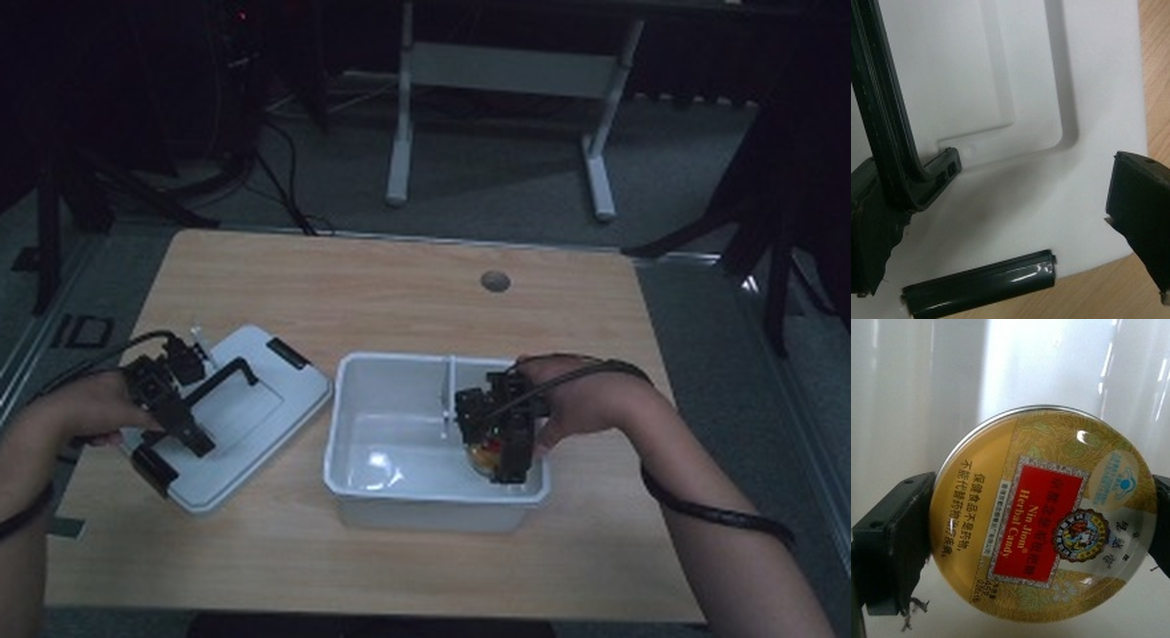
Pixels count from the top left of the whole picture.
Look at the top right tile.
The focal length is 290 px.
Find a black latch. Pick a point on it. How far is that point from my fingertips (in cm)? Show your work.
Where the fingertips would meet: at (1006, 179), depth ≈ 11.4 cm
Black latch: at (979, 290), depth ≈ 12.7 cm
Forward = object depth − fingertip depth = 12.7 − 11.4 = 1.3 cm
Right of the fingertips ≈ -1.1 cm
Down from the fingertips ≈ 5.0 cm
Distance = √(forward² + right² + down²) = √(1.3² + (-1.1)² + 5.0²) = 5.3 cm
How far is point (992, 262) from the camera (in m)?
0.130
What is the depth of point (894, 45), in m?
0.109
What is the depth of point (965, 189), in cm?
12.3
